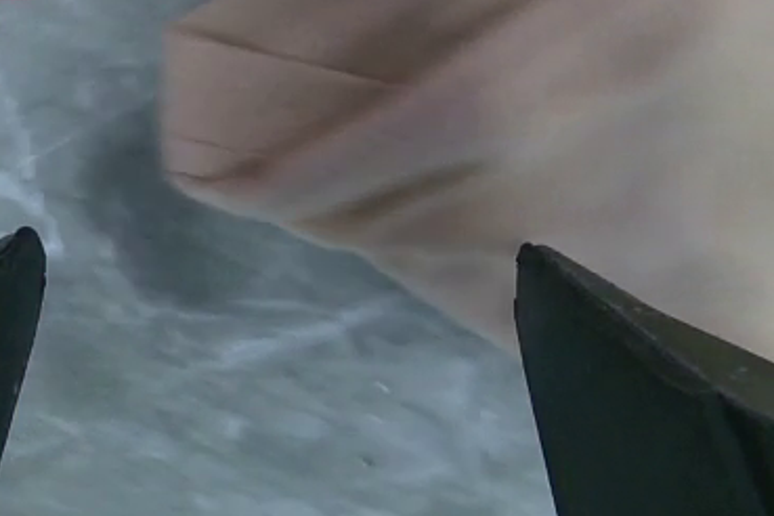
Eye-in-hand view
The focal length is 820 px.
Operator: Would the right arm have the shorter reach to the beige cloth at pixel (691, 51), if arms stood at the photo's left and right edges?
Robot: yes
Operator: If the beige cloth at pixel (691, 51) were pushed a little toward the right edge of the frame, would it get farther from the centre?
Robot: yes
